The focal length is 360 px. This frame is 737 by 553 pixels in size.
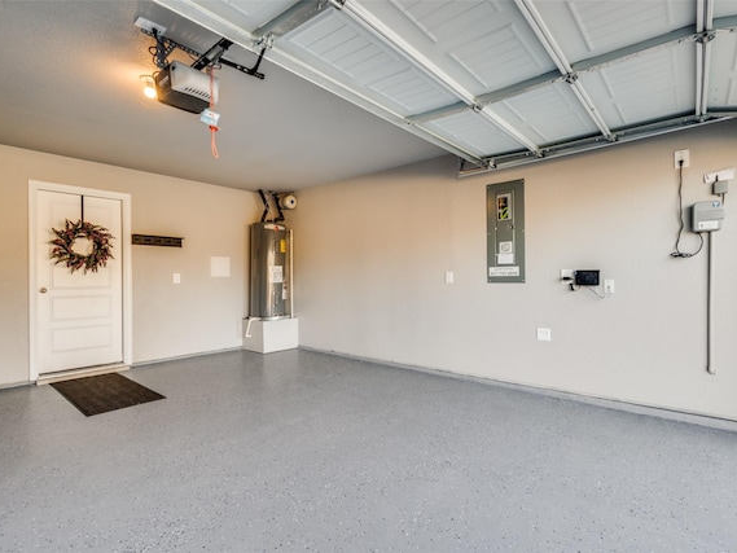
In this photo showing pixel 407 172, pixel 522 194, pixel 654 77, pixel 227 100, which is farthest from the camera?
pixel 407 172

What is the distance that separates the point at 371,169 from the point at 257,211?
7.79 feet

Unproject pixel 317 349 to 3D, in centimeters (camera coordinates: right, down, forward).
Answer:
(-78, 113, 564)

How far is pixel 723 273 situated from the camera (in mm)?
2639

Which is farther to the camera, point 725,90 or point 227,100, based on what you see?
point 227,100

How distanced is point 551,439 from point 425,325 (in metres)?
2.03

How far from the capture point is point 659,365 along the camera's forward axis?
2.89 metres

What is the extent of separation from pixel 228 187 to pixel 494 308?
438cm

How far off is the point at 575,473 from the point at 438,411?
120cm

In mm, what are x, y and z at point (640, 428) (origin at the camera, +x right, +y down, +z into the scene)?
(2056, 1144, 2684)

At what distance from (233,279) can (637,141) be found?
5.38 m

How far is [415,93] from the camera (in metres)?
2.30

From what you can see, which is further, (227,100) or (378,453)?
(227,100)

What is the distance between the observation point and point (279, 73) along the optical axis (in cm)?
244

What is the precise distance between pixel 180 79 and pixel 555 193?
10.4 ft

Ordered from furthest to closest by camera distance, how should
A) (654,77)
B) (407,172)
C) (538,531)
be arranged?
(407,172) > (654,77) > (538,531)

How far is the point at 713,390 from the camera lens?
2682 millimetres

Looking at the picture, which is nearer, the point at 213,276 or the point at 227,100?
the point at 227,100

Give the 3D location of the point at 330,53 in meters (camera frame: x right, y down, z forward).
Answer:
(-0.19, -1.15, 1.88)

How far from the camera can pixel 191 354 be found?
5310mm

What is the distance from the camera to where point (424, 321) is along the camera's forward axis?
14.5 feet

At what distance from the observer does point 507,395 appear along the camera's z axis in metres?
3.49

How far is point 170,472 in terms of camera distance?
2199mm
